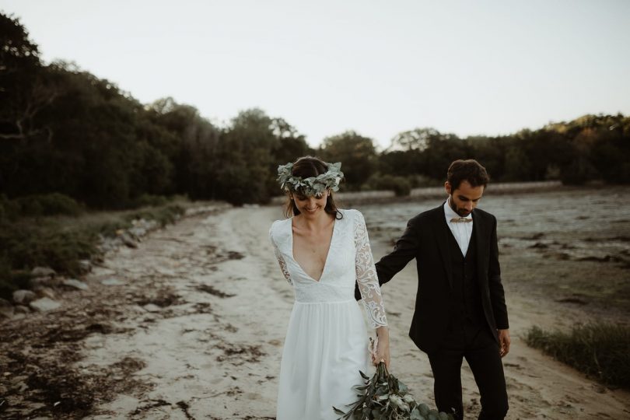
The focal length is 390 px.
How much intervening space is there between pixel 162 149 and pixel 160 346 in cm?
3596

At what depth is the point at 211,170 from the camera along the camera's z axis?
132 feet

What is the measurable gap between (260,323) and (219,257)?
220 inches

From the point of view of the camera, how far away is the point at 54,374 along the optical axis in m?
4.06

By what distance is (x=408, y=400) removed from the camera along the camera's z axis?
1.93m

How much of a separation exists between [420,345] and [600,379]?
3.15 metres

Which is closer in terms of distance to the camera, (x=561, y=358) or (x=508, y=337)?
(x=508, y=337)

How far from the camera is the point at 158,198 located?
90.6ft

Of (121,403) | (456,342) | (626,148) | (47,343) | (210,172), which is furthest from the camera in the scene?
(626,148)

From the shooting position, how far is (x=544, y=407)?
3.72m

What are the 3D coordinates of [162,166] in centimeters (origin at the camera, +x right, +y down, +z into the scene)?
(-1284, -365, 3328)

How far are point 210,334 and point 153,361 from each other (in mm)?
962

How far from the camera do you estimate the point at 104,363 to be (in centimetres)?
436

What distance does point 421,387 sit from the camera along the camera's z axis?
13.1ft

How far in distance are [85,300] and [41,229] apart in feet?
18.4

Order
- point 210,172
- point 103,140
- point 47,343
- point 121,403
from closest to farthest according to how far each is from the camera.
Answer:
point 121,403, point 47,343, point 103,140, point 210,172

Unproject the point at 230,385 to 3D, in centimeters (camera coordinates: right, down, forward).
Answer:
(-85, 177, 397)

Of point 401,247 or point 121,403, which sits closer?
point 401,247

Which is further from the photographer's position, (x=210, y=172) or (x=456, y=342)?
(x=210, y=172)

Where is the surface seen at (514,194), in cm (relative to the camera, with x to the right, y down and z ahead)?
(2662, -213, 5259)

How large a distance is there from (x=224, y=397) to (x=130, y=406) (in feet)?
2.70

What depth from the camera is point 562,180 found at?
58750 mm

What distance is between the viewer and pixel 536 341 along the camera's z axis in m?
5.32
